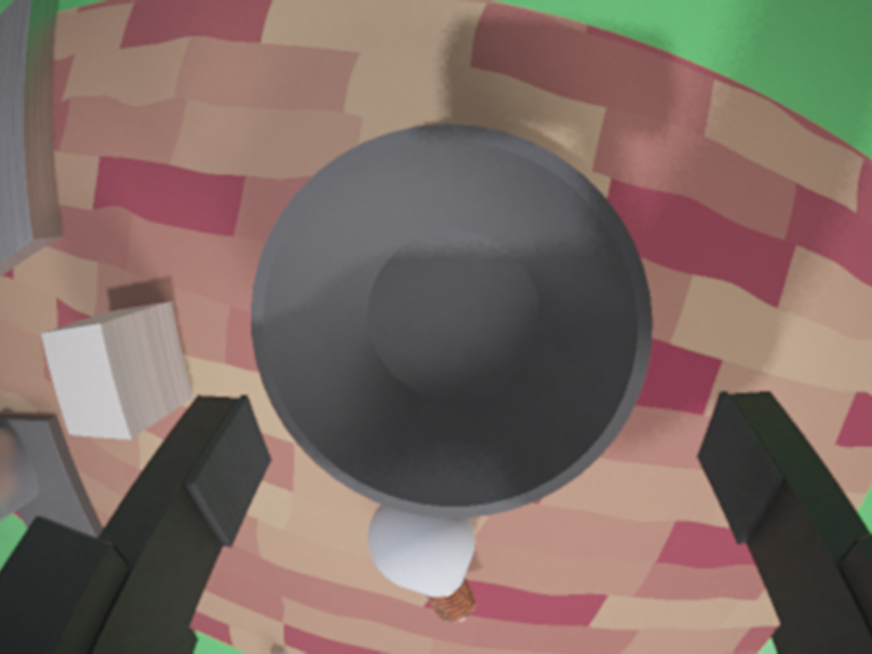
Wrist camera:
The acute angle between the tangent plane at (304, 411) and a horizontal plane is 55°.
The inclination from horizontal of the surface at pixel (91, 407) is 0°.
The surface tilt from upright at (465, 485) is 36°.
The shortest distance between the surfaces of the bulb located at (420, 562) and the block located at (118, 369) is 86 mm.
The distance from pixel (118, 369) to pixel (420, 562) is 118 mm.
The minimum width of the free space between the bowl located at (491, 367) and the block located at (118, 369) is 58 mm.
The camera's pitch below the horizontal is 75°.
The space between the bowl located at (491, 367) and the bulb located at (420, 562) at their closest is 11 mm.
